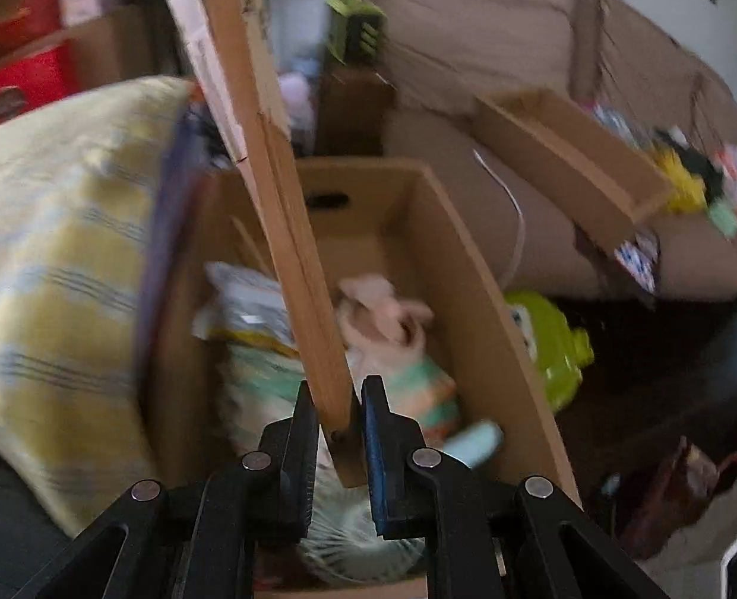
Query: Give me the depth of pixel x=367, y=297. A rough figure will do. Tell me briefly.
Result: Roughly 34 cm.
Query: Not the pixel distance, the real one: how far is pixel x=313, y=299 from pixel x=428, y=374? A rough figure will do. Tell me briefly.
Result: It's about 24 cm.
Query: Depth reading at pixel x=481, y=290? A rough figure will do. Tell me briefly.
Result: It's about 28 cm away.
Query: the depth at pixel x=313, y=299? A rough figure will do. Tell me briefly.
Result: 10 cm or so.
Query: What's the straight distance from pixel x=201, y=176 over to pixel x=367, y=297? A rough figure will do. Tell me briefly.
Result: 21 cm or so.
Query: Estimate the camera's range to pixel x=428, y=374. A rough figure will do. Tell me briefly.
Result: It's 32 cm away.
